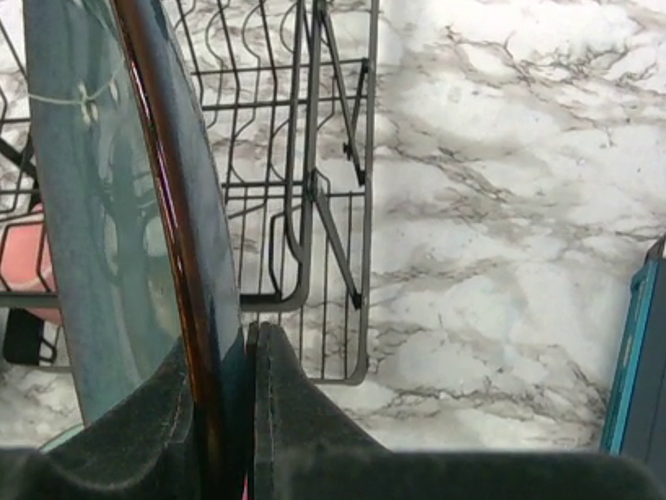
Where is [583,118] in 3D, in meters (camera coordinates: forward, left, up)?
(0.541, -0.202, 0.107)

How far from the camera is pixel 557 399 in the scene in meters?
0.477

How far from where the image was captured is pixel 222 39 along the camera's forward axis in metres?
0.615

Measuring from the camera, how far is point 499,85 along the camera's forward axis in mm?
562

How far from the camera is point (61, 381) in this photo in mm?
532

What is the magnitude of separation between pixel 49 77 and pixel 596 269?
1.369 feet

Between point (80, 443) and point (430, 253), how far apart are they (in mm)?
461

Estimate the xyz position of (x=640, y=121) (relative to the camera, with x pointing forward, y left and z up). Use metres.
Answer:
(0.534, -0.244, 0.103)

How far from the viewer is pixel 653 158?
1.716 feet

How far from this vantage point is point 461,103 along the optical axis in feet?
1.842

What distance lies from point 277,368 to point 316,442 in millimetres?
31

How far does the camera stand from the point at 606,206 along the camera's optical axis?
20.32 inches

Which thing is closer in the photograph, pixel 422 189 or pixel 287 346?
pixel 287 346

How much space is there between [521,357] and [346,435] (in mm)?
433

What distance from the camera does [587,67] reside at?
555 mm

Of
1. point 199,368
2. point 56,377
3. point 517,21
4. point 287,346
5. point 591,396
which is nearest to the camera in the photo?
point 199,368

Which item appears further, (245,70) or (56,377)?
(245,70)

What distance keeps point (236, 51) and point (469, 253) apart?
0.961 feet

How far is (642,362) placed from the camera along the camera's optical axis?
1.433 feet

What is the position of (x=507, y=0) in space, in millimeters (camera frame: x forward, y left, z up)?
(588, -154, 223)

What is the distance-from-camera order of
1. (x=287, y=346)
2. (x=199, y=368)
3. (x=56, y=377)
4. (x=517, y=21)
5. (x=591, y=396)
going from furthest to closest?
1. (x=517, y=21)
2. (x=56, y=377)
3. (x=591, y=396)
4. (x=287, y=346)
5. (x=199, y=368)

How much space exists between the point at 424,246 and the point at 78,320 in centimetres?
32.9

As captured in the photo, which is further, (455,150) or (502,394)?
(455,150)
